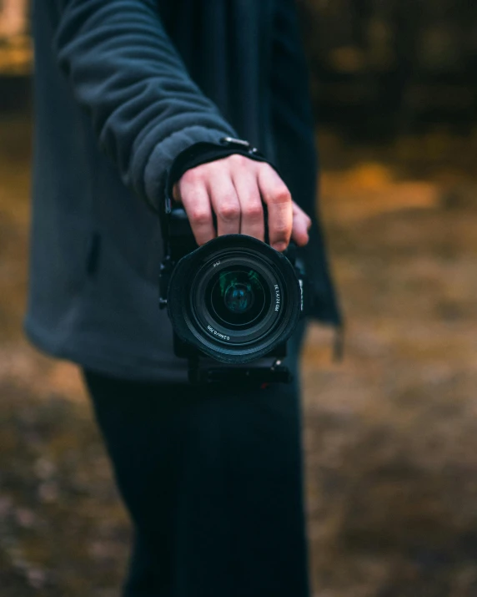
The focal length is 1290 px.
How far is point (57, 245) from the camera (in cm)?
110.9
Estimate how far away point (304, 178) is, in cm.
117.6
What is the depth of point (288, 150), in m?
1.17
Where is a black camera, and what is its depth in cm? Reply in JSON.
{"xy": [229, 304], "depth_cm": 89.7}
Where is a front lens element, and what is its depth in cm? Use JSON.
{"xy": [237, 295], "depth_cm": 89.7}
